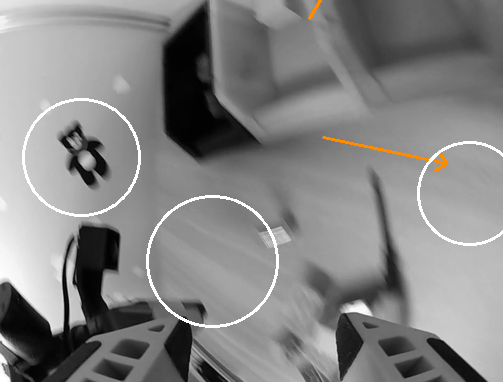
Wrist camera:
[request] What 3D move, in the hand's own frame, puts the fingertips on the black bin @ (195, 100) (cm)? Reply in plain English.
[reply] Head 9.2cm left, 4.7cm up and 30.9cm forward.
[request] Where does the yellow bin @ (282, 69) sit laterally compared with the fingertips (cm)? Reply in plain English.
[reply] About 2.2cm right.
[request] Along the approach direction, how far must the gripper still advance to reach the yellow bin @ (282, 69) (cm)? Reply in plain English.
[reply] Approximately 24.2cm.
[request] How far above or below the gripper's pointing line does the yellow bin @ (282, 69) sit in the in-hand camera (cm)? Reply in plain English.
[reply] Shift 8.8cm up to line up.
